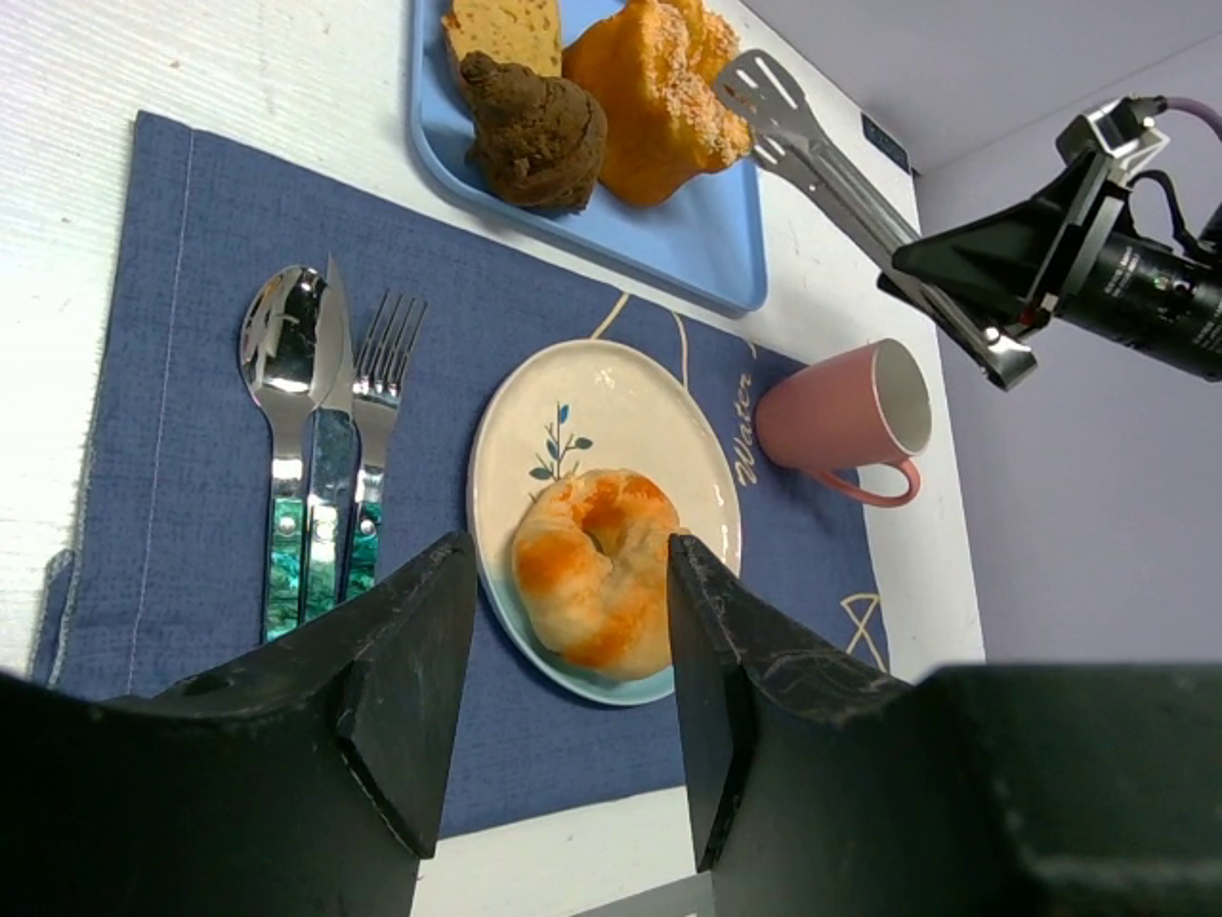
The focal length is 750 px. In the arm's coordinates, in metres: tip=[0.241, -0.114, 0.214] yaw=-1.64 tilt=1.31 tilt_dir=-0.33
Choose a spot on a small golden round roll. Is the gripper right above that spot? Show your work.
Small golden round roll: pixel (596, 530)
Where the gripper would land: (230, 623)
Error right in the image ≈ 0.171 m
Error up in the image ≈ 0.061 m
Image right, in the arm's axes = (cos(yaw), sin(yaw)) = (cos(-1.64), sin(-1.64)) = (-0.069, -0.998)
Image up, in the arm's axes = (-sin(yaw), cos(yaw)) = (0.998, -0.069)
Move = error right * image right + error up * image up = 0.171 * (-0.069, -0.998) + 0.061 * (0.998, -0.069) = (0.049, -0.175) m
Goal = tip + move = (0.241, -0.114) + (0.049, -0.175) = (0.290, -0.289) m
Distance to move = sqrt(0.049^2 + (-0.175)^2) = 0.182 m
Lined up (within 0.02 m)? 0.182 >= 0.02, so no
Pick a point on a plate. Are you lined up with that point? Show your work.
Plate: pixel (621, 411)
Where the gripper would land: (230, 623)
Error right in the image ≈ 0.203 m
Error up in the image ≈ 0.141 m
Image right, in the arm's axes = (cos(yaw), sin(yaw)) = (cos(-1.64), sin(-1.64)) = (-0.069, -0.998)
Image up, in the arm's axes = (-sin(yaw), cos(yaw)) = (0.998, -0.069)
Move = error right * image right + error up * image up = 0.203 * (-0.069, -0.998) + 0.141 * (0.998, -0.069) = (0.127, -0.212) m
Goal = tip + move = (0.241, -0.114) + (0.127, -0.212) = (0.368, -0.326) m
Distance to move = sqrt(0.127^2 + (-0.212)^2) = 0.247 m
Lined up (within 0.02 m)? 0.247 >= 0.02, so no
